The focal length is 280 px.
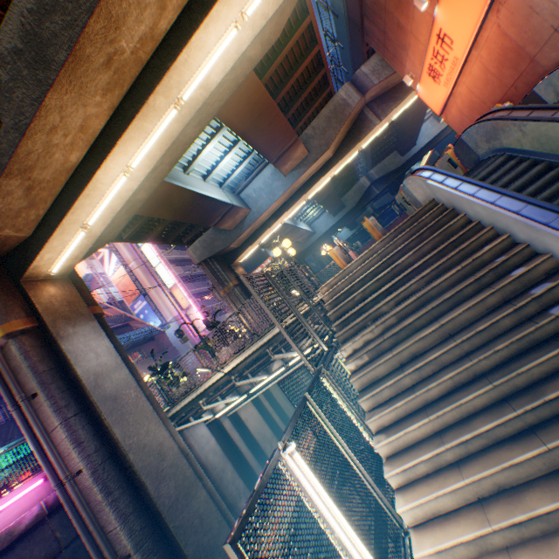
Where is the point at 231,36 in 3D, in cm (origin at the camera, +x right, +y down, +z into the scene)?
(-117, -597, 686)

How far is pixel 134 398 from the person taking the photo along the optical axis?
31.0 feet

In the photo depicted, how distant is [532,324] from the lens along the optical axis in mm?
4082

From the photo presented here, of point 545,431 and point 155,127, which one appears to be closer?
point 545,431

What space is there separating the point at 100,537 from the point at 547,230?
11732mm

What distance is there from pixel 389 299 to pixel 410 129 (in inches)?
1169

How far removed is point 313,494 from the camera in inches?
125

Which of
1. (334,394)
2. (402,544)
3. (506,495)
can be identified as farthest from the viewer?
(334,394)

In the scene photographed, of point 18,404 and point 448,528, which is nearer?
point 448,528

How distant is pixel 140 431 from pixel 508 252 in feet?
35.4

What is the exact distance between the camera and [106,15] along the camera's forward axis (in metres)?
5.65

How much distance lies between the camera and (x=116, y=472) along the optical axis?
8.06m

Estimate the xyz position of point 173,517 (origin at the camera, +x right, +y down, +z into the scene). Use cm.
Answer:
(-306, 687, 806)

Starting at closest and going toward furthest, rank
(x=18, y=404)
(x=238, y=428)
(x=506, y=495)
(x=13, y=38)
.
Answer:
1. (x=506, y=495)
2. (x=13, y=38)
3. (x=18, y=404)
4. (x=238, y=428)

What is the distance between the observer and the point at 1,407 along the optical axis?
57.9 feet

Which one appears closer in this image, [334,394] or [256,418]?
[334,394]

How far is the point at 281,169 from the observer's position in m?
17.8

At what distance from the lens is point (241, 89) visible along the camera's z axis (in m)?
10.5

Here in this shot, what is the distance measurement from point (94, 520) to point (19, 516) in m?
2.68

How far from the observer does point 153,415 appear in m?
9.57

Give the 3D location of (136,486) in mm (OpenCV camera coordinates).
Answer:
(-4195, 6094, 8211)

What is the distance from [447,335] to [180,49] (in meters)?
8.48

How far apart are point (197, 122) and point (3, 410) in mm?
21627
